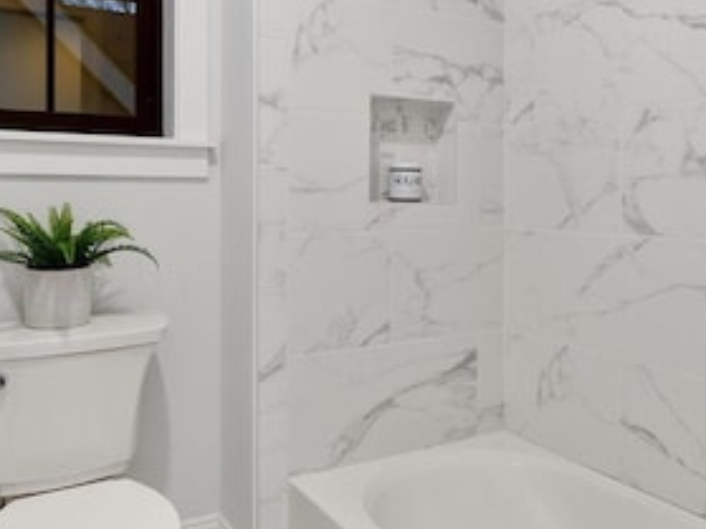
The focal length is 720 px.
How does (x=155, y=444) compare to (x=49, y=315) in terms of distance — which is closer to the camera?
(x=49, y=315)

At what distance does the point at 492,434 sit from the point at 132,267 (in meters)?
1.17

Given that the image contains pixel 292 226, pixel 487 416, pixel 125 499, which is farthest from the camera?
pixel 487 416

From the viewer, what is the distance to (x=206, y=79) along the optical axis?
2000mm

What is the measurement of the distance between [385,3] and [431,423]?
1.21 meters

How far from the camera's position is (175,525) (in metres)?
1.48

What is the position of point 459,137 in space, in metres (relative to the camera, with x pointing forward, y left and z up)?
(2.10, -0.32, 0.38)

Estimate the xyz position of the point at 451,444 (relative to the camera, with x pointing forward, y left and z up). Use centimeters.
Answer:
(215, -29, -52)

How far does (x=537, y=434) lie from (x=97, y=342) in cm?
125

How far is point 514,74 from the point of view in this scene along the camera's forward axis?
2.12 meters

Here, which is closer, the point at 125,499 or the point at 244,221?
the point at 125,499

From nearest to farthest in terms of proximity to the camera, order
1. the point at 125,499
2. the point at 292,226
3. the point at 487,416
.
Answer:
the point at 125,499 < the point at 292,226 < the point at 487,416

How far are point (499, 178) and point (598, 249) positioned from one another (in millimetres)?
420

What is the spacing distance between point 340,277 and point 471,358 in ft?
1.67

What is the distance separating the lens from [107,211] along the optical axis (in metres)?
1.91

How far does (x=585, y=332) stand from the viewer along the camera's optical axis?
1.93m

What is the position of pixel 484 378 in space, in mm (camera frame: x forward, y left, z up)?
(2197, -401, -337)

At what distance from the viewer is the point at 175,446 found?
2071 mm

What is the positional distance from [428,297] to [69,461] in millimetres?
1011

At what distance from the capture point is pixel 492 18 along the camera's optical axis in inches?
83.4

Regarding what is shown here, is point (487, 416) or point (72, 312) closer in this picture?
point (72, 312)

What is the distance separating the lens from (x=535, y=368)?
6.91 feet

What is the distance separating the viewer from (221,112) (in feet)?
6.58
